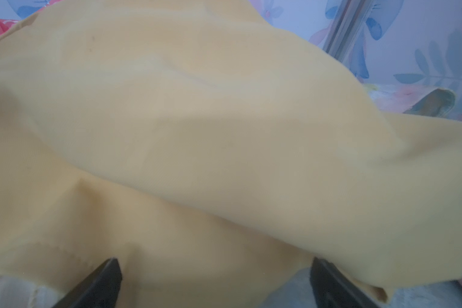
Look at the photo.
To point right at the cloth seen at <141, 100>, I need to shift 35 mm left and 64 mm up.
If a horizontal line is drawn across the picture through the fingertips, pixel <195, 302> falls below it.
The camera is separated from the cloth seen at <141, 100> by 101 mm.
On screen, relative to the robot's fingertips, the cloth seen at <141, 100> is higher.
